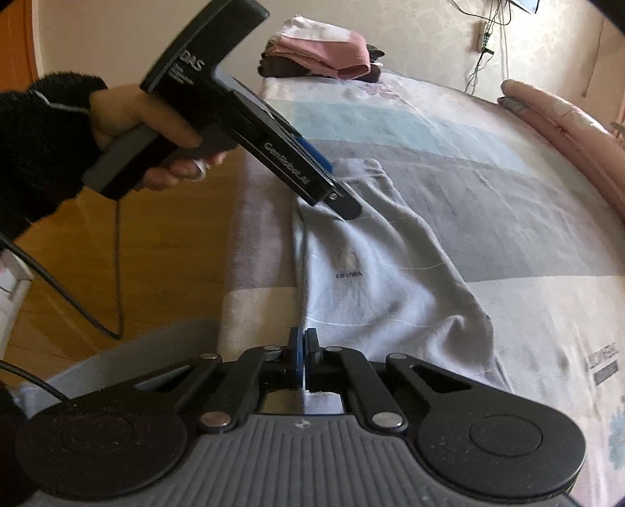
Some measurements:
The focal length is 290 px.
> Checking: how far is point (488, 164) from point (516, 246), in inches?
8.2
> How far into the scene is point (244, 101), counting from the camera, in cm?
14.3
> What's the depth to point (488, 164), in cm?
38.5
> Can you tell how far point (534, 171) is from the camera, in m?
0.422
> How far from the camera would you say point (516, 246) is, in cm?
25.5
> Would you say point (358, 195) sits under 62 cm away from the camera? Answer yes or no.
yes
